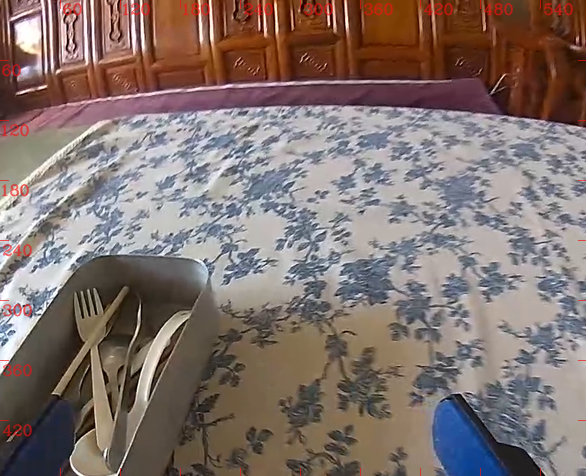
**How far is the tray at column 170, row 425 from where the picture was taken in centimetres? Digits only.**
25.1

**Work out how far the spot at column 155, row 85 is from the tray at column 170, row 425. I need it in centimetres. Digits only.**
144.7

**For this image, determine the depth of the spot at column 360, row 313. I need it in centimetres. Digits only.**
35.1

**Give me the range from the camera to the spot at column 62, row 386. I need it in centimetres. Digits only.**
29.3

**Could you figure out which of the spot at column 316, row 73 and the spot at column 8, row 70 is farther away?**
spot at column 8, row 70

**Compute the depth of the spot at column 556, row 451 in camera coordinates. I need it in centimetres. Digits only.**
22.9

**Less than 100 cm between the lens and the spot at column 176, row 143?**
Yes.

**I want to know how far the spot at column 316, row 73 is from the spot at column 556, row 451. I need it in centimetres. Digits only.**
129.6

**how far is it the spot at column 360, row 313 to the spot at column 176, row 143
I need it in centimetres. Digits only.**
47.0

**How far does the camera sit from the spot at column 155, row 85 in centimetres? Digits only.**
146.8

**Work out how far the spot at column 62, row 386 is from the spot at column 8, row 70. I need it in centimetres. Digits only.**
187.2

